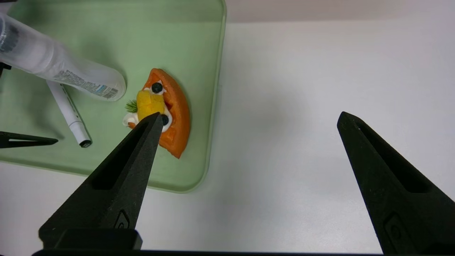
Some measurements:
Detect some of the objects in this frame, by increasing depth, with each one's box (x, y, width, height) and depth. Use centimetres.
green tray: [0, 0, 226, 193], 31.8 cm
white marker pen: [46, 80, 46, 68], 33.4 cm

